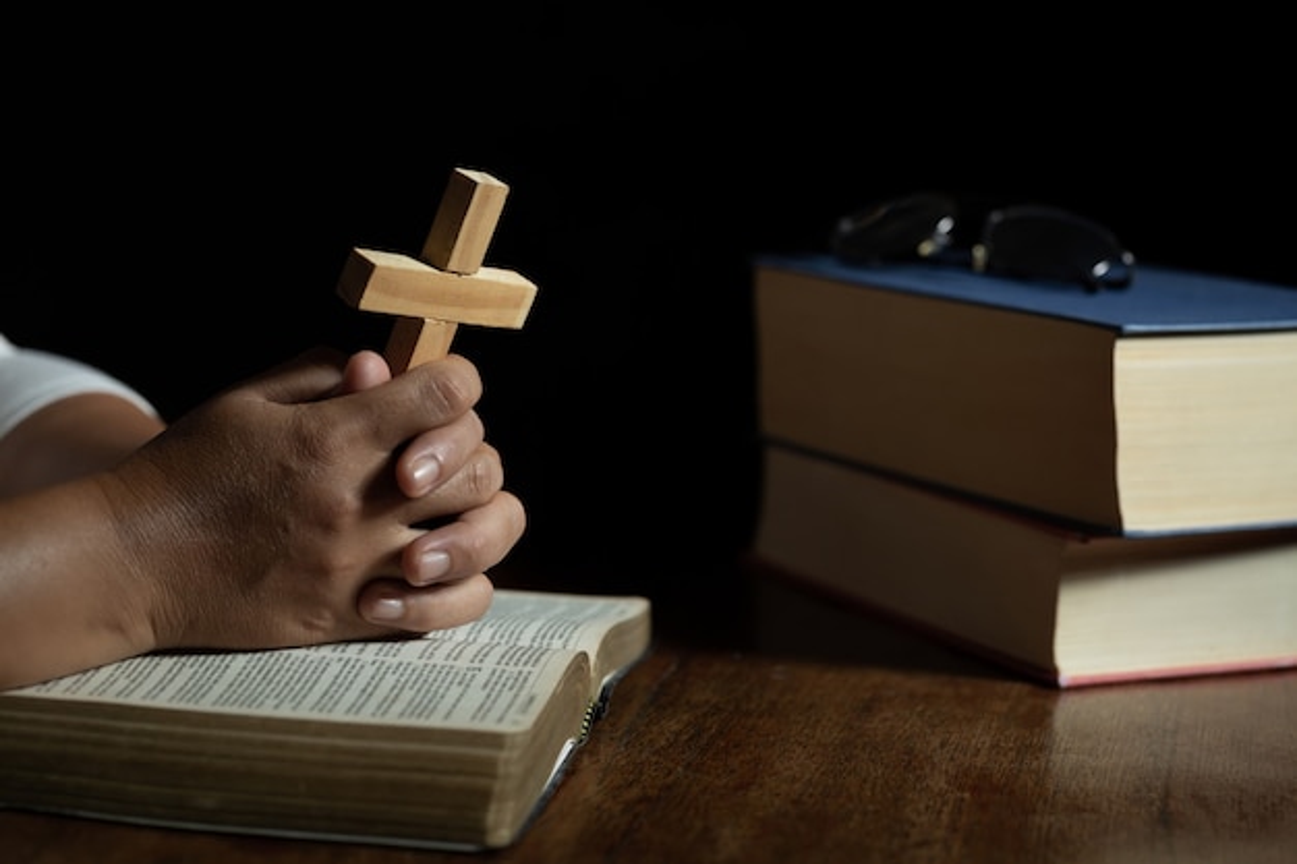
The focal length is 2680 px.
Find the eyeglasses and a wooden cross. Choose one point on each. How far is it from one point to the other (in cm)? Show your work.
Eyeglasses: at (993, 245), depth: about 124.4 cm
Wooden cross: at (442, 276), depth: about 95.7 cm
Offset across the image: about 23.6 cm
Depth offset = 124.4 - 95.7 = 28.7 cm
Total distance = sqrt(offset across the image^2 + depth offset^2) = sqrt(23.6^2 + 28.7^2) = 37.2 cm
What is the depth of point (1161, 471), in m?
1.079
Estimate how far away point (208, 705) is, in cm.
91.0
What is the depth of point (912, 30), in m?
1.433
